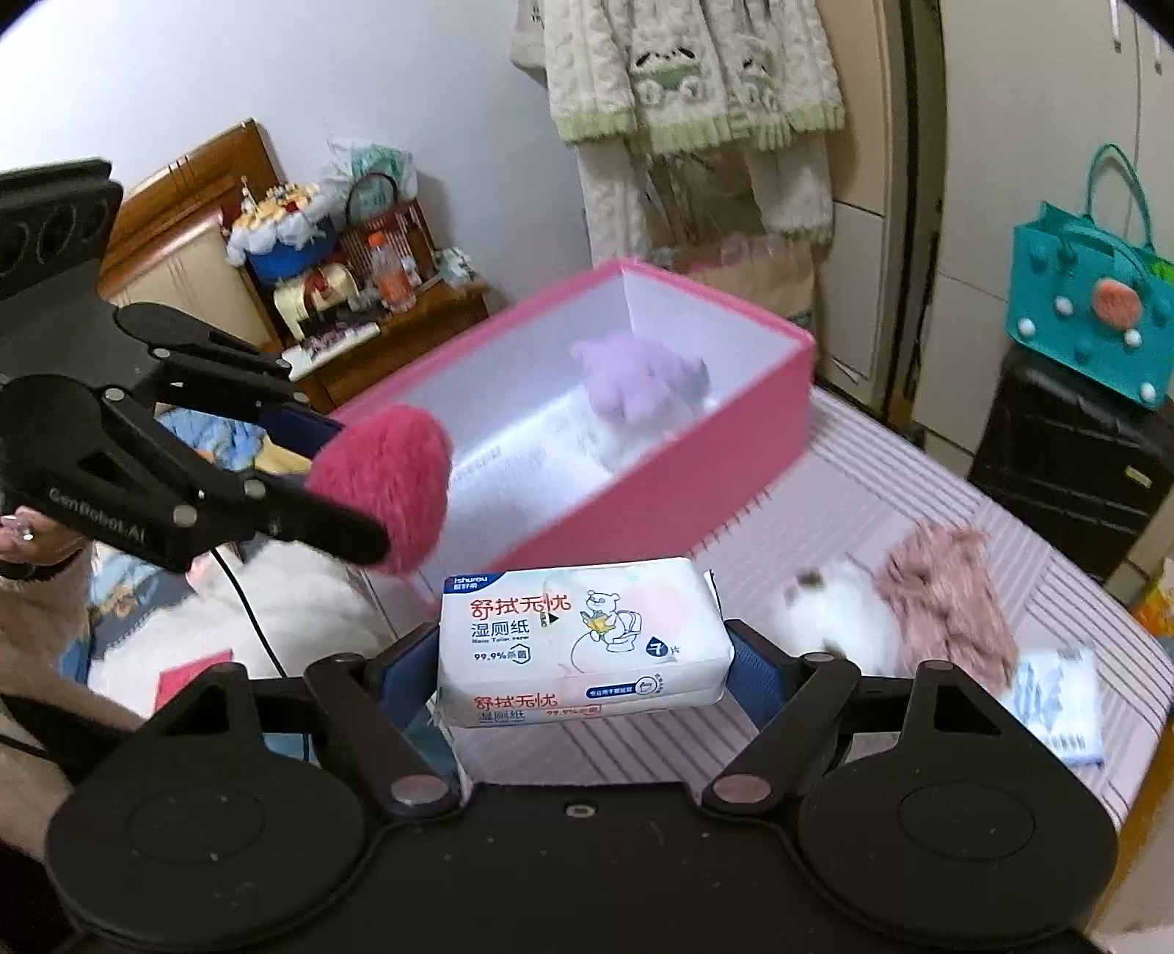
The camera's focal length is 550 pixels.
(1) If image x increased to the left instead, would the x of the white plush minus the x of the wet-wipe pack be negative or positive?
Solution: negative
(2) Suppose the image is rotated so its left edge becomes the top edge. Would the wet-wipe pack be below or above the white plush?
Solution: above
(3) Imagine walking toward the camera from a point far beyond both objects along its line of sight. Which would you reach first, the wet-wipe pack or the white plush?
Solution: the white plush
